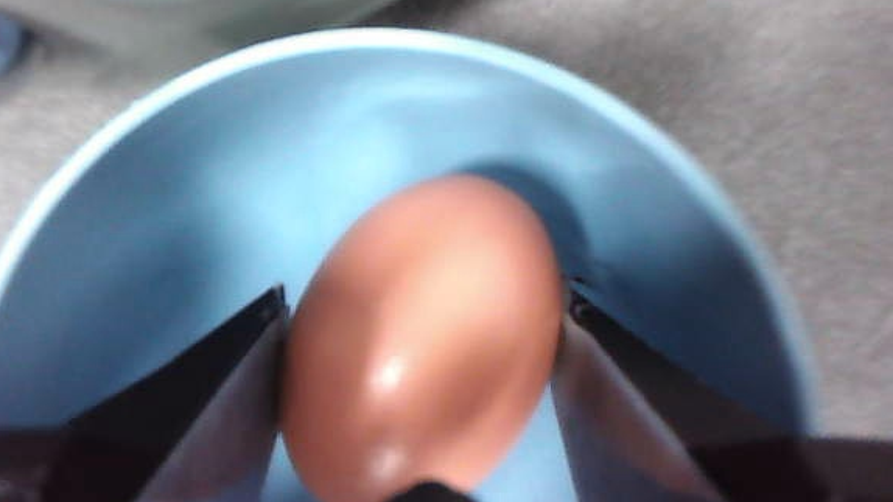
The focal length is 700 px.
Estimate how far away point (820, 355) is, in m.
0.15
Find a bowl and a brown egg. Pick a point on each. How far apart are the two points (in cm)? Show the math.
Bowl: pixel (215, 193), depth: about 12.8 cm
Brown egg: pixel (427, 324), depth: about 10.3 cm
Gap across the image: about 4.2 cm
Depth gap = 12.8 - 10.3 = 2.5 cm
Distance = sqrt(gap across the image^2 + depth gap^2) = sqrt(4.2^2 + 2.5^2) = 4.9 cm
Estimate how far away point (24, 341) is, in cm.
10.9
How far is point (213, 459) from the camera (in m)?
0.09
